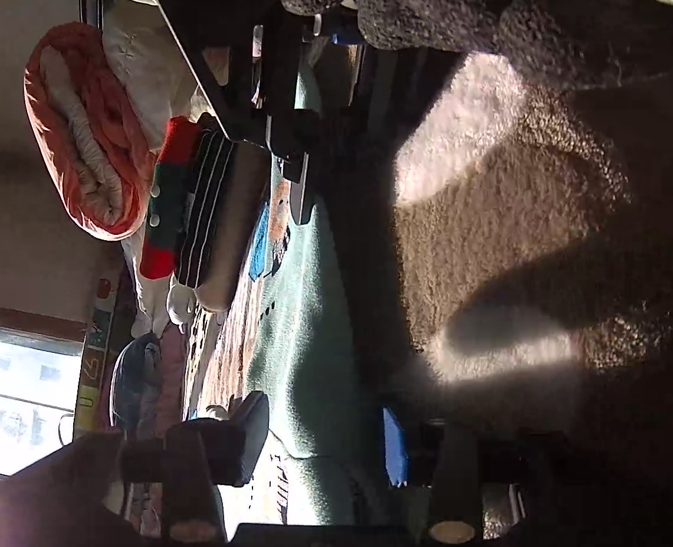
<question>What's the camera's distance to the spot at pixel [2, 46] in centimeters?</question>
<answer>Estimated at 103.7 cm.</answer>
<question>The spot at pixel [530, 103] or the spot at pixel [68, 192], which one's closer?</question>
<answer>The spot at pixel [530, 103] is nearer the lens.</answer>
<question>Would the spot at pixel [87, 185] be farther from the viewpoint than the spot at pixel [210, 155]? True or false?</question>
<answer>true</answer>
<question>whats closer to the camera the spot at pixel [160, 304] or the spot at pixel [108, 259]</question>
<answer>The spot at pixel [160, 304] is nearer the lens.</answer>
